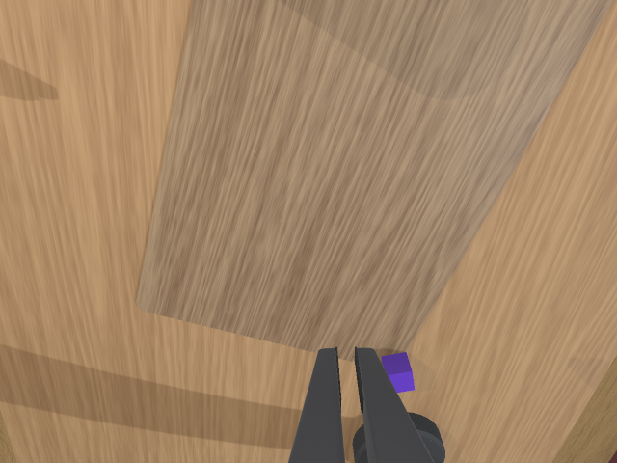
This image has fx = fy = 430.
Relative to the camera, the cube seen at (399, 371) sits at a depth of 0.365 m.
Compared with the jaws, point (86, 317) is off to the left.
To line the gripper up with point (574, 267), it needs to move 0.198 m right.
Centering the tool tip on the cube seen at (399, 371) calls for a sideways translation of 0.062 m right.
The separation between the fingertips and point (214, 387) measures 0.282 m.
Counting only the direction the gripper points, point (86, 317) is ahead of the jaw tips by 0.170 m.
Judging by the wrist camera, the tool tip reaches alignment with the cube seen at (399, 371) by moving down.
